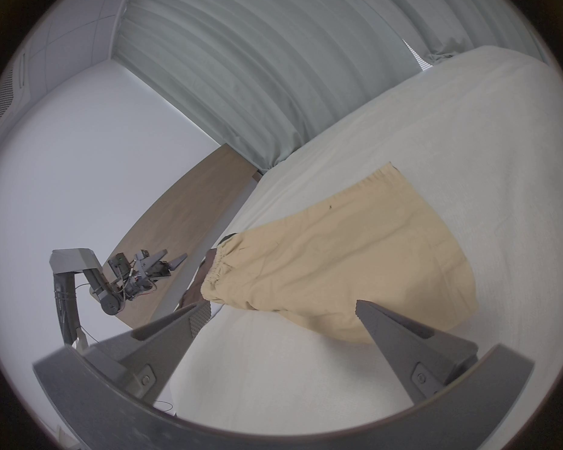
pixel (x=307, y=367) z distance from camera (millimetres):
135
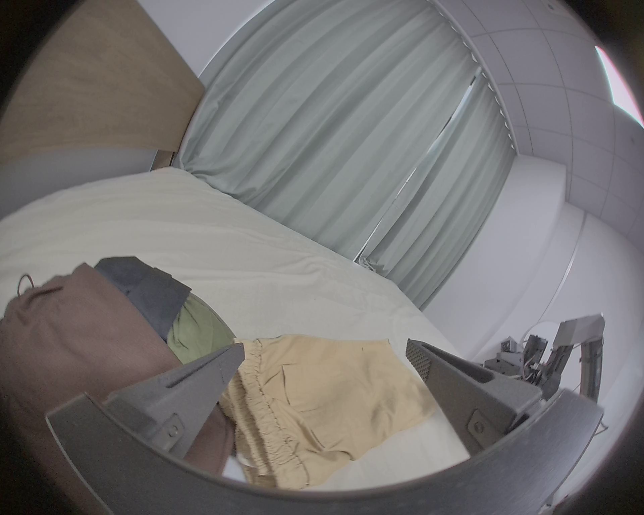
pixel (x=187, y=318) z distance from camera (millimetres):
182
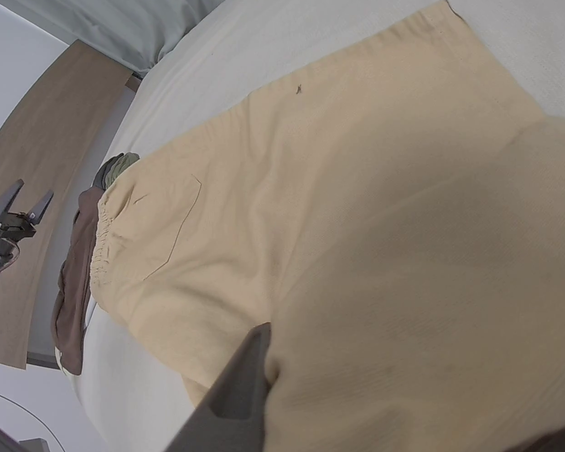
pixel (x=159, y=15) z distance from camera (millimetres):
798
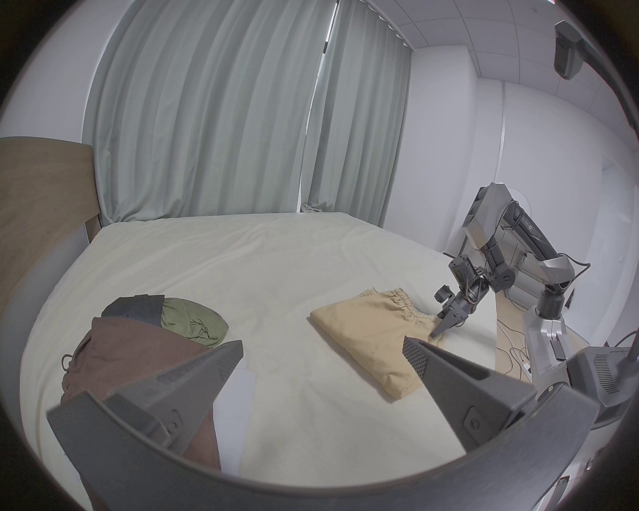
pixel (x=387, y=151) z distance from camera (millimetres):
1784
